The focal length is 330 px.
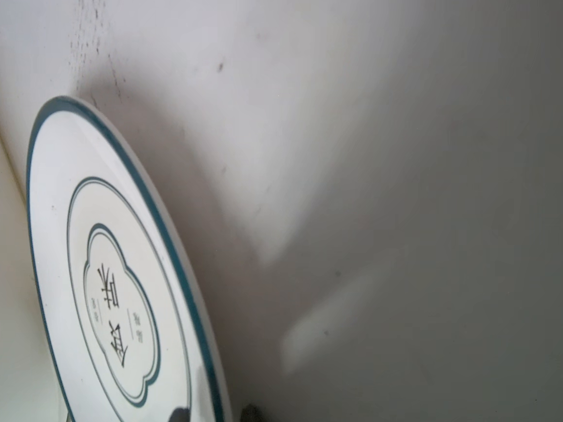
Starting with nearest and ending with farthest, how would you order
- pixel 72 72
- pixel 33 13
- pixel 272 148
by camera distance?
pixel 272 148, pixel 72 72, pixel 33 13

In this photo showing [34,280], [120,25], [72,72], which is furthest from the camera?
[34,280]

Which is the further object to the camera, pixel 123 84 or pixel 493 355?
pixel 123 84

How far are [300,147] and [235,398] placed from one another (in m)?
0.071

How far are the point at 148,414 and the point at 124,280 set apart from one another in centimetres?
5.6

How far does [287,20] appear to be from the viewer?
68 millimetres

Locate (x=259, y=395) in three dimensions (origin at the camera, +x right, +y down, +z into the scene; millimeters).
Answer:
(-7, 48, 88)

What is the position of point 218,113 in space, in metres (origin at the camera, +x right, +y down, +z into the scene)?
(-0.016, -0.023, 0.083)

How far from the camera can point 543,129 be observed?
0.048 meters

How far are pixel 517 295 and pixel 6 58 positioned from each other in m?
0.311

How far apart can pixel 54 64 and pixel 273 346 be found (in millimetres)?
171

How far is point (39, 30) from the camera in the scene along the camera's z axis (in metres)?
0.162

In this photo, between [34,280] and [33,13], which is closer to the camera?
[33,13]

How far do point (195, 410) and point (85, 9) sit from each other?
0.146m

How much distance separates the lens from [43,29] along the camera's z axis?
0.158 m

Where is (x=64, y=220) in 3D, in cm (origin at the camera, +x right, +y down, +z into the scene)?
(-10.9, 0.4, 14.8)

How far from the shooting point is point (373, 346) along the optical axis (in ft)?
0.216

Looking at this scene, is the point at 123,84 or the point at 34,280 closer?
the point at 123,84

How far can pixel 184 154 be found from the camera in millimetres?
94

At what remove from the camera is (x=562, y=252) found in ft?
0.160

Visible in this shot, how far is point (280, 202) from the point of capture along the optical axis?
0.247 ft

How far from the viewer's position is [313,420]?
0.078 m
